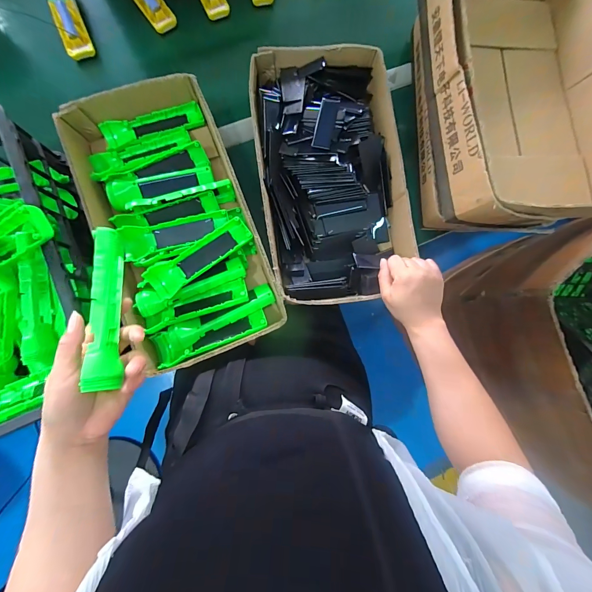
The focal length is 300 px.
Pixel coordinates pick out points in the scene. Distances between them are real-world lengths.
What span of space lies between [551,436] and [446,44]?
0.762 m

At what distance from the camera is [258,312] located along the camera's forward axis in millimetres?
474

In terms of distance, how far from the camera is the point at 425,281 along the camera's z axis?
0.400m

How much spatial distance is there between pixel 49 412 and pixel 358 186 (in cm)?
47.6

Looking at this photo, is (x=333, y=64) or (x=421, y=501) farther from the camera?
(x=333, y=64)

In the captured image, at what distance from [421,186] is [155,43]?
0.565 m

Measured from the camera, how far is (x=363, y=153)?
19.30 inches

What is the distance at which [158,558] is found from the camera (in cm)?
22.6

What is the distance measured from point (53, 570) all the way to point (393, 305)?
44.0 centimetres

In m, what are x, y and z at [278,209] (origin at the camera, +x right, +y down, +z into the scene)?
(-0.027, -0.139, 0.464)

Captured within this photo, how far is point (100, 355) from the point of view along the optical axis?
296 mm

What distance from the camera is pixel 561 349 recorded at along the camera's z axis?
1.658 feet

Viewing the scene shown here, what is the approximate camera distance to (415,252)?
0.454 meters

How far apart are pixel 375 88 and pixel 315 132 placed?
0.144 m

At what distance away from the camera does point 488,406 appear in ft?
1.231

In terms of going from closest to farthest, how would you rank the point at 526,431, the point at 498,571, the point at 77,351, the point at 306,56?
the point at 498,571 < the point at 77,351 < the point at 306,56 < the point at 526,431

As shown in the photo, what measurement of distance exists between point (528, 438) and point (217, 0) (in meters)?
1.150

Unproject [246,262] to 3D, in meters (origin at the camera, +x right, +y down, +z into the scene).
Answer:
(-0.081, -0.058, 0.498)

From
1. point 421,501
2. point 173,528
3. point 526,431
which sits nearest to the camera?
point 421,501

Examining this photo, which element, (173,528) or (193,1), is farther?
(193,1)

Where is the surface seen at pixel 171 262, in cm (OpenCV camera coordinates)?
(-18.3, -5.2, 44.6)

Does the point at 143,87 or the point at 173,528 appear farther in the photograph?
the point at 143,87

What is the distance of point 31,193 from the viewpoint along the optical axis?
1.241ft
